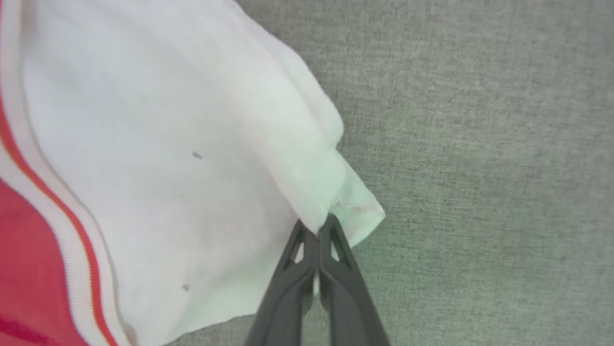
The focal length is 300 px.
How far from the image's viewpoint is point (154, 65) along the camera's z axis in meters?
0.088

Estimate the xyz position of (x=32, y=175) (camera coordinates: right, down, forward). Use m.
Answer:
(-0.088, 0.001, 0.093)

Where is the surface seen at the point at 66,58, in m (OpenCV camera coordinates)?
(-0.072, -0.035, 0.088)

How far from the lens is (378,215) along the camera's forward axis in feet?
0.342

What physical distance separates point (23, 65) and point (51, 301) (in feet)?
0.258

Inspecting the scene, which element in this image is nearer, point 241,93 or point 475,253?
point 241,93

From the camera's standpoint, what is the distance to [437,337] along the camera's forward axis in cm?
11.4

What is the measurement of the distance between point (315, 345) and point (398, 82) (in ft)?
0.328

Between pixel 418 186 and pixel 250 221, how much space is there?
5.8 centimetres

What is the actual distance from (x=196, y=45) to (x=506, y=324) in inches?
5.80

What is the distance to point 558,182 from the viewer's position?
105 millimetres

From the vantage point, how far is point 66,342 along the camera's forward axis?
0.348ft

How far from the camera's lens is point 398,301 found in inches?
4.36

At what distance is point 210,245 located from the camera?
98 millimetres

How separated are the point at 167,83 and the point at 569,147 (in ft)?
0.448

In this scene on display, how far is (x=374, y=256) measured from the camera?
0.107 metres

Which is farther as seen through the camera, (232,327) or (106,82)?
(232,327)

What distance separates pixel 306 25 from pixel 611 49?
0.353ft

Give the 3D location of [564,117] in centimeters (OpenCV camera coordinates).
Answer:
(9.0, -1.9, 10.2)

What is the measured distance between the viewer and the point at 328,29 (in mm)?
97
